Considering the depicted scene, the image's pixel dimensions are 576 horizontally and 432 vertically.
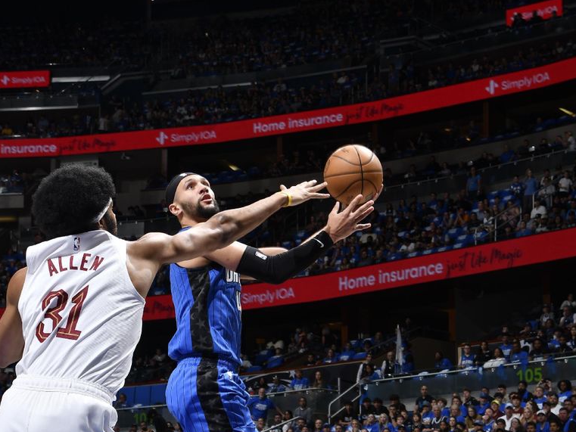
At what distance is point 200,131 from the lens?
110 ft

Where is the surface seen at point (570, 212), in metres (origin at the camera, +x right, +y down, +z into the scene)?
(6.96, -0.09, 21.98)

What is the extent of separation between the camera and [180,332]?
5.39 metres

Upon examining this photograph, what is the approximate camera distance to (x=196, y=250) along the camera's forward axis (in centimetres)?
383

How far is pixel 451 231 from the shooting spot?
2432cm

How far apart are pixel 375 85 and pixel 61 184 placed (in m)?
28.4

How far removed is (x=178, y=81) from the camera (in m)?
37.0

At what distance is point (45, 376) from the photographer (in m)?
3.53

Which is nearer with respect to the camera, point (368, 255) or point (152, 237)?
point (152, 237)

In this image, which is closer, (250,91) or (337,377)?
(337,377)

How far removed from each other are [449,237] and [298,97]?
11019 mm

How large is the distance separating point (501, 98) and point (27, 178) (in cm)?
1859

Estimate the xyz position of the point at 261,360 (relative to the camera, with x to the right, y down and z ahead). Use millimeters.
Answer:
(-770, 4202, 25891)

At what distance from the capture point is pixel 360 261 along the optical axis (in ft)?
83.7

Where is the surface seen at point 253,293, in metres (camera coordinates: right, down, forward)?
(-1.07, 2.39, 27.34)

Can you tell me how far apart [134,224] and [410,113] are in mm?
10343

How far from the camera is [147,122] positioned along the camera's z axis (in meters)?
34.7

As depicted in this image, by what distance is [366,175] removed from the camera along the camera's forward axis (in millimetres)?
6305

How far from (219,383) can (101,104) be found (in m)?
32.7

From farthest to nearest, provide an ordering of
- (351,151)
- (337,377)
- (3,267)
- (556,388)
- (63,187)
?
(3,267)
(337,377)
(556,388)
(351,151)
(63,187)

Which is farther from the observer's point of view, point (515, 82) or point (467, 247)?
point (515, 82)

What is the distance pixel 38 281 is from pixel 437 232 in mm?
21500

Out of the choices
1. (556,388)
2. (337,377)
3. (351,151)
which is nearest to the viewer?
(351,151)
